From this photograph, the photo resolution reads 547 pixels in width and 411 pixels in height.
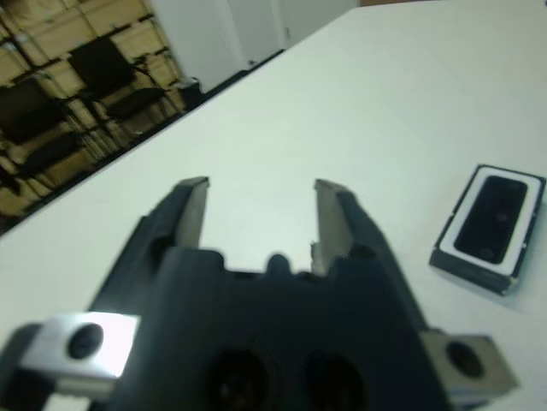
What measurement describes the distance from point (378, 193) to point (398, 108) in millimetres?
166

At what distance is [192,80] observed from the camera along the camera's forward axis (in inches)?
93.46

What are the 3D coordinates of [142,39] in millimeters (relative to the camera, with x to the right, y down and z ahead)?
(-967, -1389, 2088)

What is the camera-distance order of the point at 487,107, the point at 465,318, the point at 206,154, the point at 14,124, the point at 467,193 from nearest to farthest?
the point at 465,318 < the point at 467,193 < the point at 487,107 < the point at 206,154 < the point at 14,124

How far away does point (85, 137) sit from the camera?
80.21 inches

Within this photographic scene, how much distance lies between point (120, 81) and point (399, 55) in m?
2.159

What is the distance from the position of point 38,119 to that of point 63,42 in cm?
59.2

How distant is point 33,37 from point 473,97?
2.518 meters

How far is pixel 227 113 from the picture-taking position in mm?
515

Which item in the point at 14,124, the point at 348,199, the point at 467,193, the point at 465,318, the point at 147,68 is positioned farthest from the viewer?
the point at 147,68

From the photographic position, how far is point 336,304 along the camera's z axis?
0.050m

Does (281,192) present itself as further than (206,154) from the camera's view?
No

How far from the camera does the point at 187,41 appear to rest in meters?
2.226

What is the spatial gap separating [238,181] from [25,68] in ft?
7.637

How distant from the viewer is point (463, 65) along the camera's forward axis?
375 mm

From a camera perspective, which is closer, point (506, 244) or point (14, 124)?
point (506, 244)

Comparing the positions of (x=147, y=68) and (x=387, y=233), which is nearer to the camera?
(x=387, y=233)

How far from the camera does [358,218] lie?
3.30 inches

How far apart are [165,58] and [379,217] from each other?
256.7cm

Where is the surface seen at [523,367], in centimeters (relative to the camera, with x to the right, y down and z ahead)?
(15.7, 9.5, 14.0)

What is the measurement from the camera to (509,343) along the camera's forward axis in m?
0.150

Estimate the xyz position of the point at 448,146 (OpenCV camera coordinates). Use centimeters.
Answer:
(20.8, -6.6, 27.6)

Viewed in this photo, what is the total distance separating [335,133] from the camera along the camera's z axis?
356mm
